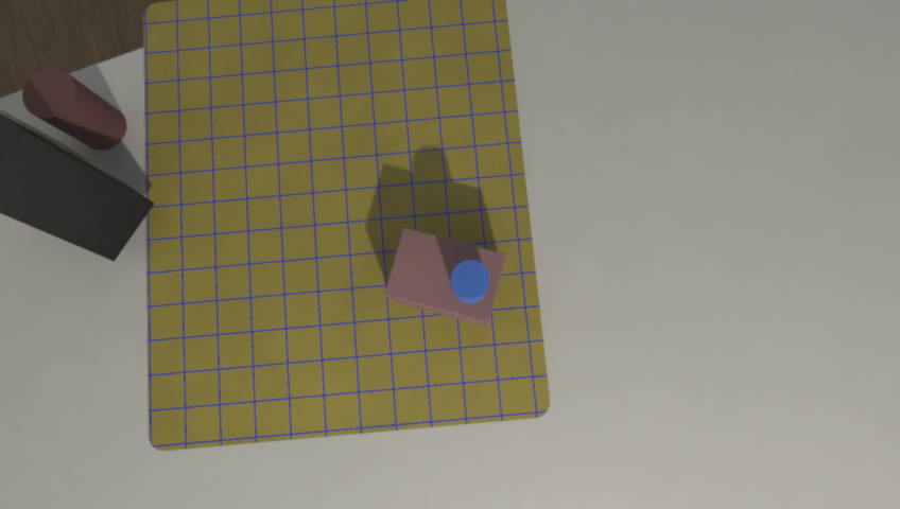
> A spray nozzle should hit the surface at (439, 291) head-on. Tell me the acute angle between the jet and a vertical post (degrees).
0 degrees
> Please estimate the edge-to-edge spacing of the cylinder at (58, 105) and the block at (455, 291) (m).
0.225 meters
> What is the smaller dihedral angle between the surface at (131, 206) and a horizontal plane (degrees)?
66 degrees
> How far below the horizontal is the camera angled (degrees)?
81 degrees
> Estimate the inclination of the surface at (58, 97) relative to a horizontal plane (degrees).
0 degrees
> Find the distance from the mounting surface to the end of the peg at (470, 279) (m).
0.032 meters
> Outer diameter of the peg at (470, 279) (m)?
0.022 meters
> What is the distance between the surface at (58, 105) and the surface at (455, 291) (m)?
0.281 meters
